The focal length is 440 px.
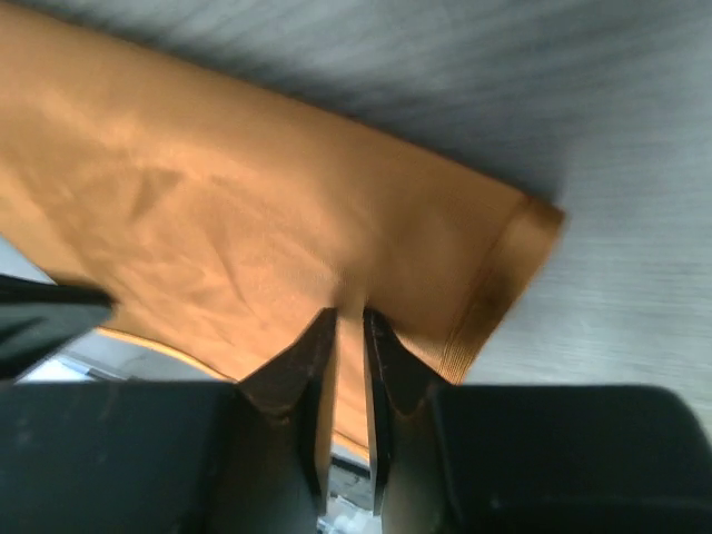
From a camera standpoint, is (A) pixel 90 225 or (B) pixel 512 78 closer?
(B) pixel 512 78

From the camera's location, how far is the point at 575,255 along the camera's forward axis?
9.5 centimetres

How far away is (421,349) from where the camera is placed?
0.136 m

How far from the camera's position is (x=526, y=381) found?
0.467ft

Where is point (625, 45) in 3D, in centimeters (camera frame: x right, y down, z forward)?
(3.9, -3.2, 6.3)

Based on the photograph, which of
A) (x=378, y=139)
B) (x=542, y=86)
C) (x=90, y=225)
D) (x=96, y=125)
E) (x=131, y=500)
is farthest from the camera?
(x=90, y=225)

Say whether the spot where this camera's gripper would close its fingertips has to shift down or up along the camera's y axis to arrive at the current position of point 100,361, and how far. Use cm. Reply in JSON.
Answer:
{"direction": "down", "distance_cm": 9.7}

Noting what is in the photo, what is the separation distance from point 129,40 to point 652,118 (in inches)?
4.49

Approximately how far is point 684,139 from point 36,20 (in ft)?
0.480

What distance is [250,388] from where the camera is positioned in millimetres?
79

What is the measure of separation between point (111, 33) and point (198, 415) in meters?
0.112

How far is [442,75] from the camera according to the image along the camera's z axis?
7.8 centimetres

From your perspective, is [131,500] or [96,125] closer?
[131,500]

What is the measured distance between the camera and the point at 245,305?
0.599ft

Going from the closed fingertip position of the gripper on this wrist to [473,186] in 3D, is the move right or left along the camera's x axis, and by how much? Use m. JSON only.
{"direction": "right", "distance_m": 0.027}

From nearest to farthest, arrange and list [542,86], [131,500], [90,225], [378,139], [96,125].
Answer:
[131,500], [542,86], [378,139], [96,125], [90,225]

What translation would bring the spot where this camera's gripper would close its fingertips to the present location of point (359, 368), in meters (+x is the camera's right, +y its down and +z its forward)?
(0.004, 0.024, 0.031)

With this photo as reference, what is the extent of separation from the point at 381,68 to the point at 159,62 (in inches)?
2.27

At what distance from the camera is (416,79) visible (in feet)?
0.266

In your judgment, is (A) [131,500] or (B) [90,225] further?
(B) [90,225]

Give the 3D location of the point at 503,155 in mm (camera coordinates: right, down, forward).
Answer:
(28, -22, 85)

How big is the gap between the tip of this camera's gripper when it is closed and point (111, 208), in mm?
99

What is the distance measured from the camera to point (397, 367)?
0.300ft

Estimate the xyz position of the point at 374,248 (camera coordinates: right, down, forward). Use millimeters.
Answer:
(4, -5, 117)

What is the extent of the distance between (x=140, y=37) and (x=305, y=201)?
5.5 centimetres

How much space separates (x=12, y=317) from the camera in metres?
0.246
